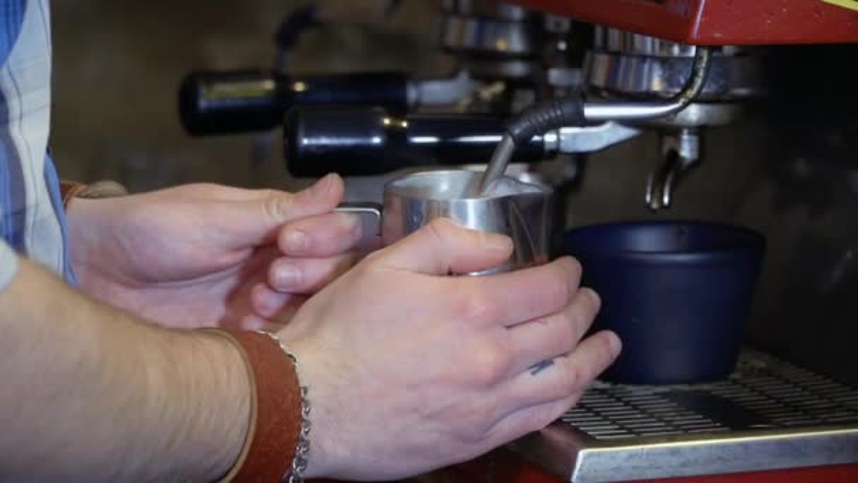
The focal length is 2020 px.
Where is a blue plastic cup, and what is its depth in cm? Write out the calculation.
Location: (671, 295)
Opposite edges: (568, 232), (741, 339)
Apparent span = √((741 − 568)² + (339 − 232)²) = 203 px
Real span ≈ 10.7 cm
Distance = focal length × real span ÷ apparent span = 2020 × 10.7 ÷ 203 = 106.5 cm
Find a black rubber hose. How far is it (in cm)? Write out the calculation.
Location: (548, 117)
Opposite edges: (508, 130), (583, 105)
Apparent span = √((583 − 508)² + (130 − 105)²) = 79 px
Real span ≈ 4.0 cm
Distance = focal length × real span ÷ apparent span = 2020 × 4.0 ÷ 79 = 102.3 cm
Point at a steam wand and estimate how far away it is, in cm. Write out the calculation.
Location: (587, 115)
Opposite edges: (477, 185), (709, 69)
Apparent span = √((709 − 477)² + (185 − 69)²) = 259 px
Real span ≈ 13.0 cm
Distance = focal length × real span ÷ apparent span = 2020 × 13.0 ÷ 259 = 101.4 cm
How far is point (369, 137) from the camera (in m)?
1.104
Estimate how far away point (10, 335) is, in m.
0.849
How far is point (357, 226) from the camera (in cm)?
106.4
